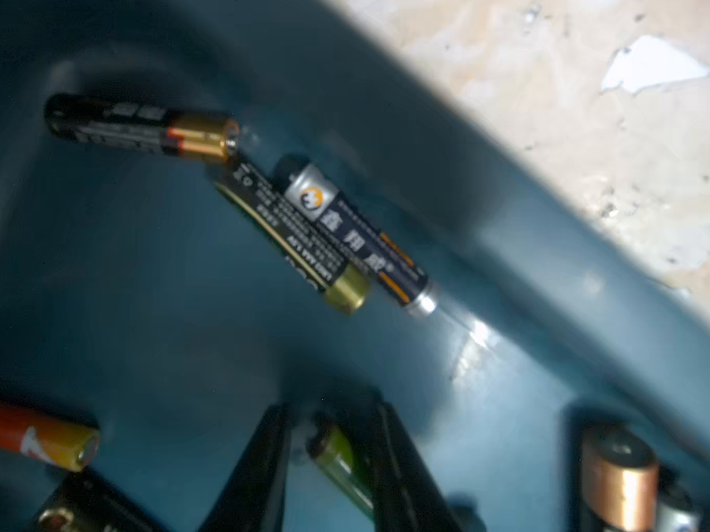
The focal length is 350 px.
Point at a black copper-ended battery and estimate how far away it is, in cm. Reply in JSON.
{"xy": [138, 127], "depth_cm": 8.1}
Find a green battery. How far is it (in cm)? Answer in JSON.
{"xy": [334, 457], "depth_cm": 9.2}
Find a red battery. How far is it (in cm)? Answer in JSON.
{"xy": [58, 441], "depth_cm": 9.9}
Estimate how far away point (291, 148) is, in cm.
8.5
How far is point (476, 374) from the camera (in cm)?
9.1
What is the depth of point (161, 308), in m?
0.096
